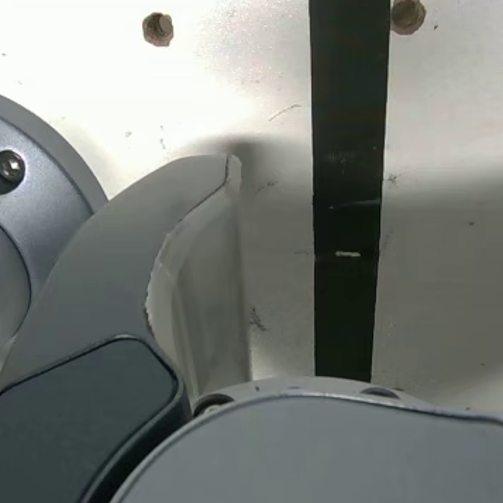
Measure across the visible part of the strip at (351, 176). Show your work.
Actual size: about 2.0 cm
Opposite edges: (313, 175), (382, 178)
Size in the image = sqrt((382 - 313)^2 + (178 - 175)^2) = 69 px
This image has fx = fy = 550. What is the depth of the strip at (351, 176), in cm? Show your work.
Depth = focal length * actual size / size in the image = 550 * 2.0 / 69 = 15.9 cm
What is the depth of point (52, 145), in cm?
16.4
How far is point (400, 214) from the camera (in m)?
0.164
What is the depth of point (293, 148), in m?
0.159
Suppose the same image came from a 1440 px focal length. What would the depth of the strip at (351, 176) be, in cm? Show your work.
Depth = focal length * actual size / size in the image = 1440 * 2.0 / 69 = 41.7 cm
